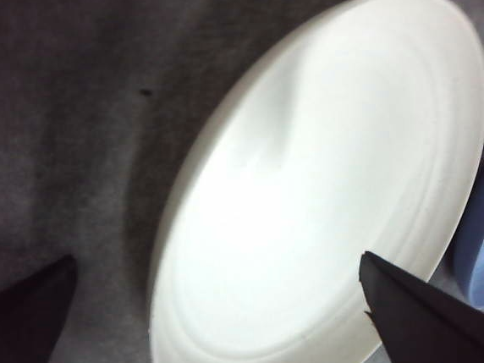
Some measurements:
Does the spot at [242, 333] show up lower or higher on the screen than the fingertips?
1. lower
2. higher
1

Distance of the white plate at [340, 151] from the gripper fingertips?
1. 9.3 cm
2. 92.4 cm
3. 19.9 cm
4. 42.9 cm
1

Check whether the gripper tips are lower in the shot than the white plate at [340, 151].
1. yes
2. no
1

